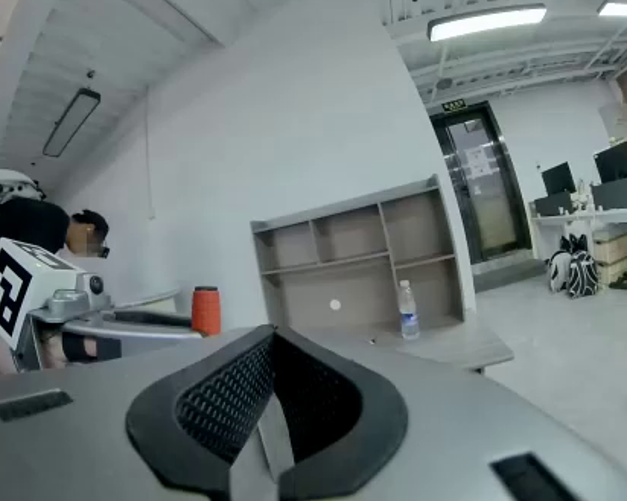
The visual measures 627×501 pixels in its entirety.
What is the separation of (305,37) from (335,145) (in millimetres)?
745

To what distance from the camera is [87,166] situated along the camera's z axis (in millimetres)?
1833

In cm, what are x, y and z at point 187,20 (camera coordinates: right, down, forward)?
(-83.8, -159.8, 97.1)

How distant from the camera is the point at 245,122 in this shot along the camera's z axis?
46.34 inches

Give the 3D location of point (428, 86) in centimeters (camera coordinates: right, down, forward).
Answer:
(158.3, -204.9, 243.4)

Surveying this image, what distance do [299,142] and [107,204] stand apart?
6.681 feet

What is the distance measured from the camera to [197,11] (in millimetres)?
859

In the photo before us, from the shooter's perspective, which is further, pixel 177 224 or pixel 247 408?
pixel 177 224

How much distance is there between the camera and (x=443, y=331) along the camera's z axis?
85.5 centimetres

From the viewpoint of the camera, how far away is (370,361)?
0.086 m

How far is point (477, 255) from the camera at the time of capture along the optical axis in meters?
3.167

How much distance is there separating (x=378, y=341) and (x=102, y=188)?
2704 millimetres

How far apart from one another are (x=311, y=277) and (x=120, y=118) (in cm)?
241.0

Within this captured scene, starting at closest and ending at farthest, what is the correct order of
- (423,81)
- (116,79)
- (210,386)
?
(210,386)
(116,79)
(423,81)

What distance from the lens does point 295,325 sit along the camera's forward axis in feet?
3.998

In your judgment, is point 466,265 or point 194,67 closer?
point 466,265

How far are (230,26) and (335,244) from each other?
166.2 cm

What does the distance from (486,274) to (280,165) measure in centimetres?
336.6

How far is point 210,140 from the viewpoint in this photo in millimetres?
1260

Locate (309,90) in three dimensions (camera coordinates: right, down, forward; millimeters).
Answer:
(3, -847, 1052)

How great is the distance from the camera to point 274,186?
1.165m

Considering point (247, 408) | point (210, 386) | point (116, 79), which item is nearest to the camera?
point (210, 386)

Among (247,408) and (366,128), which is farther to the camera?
(366,128)
